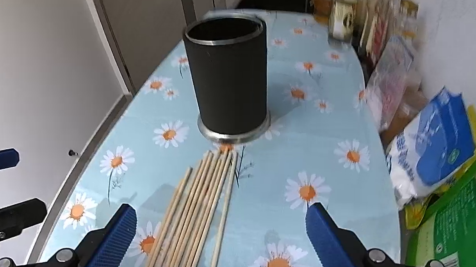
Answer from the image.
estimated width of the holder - 10 centimetres
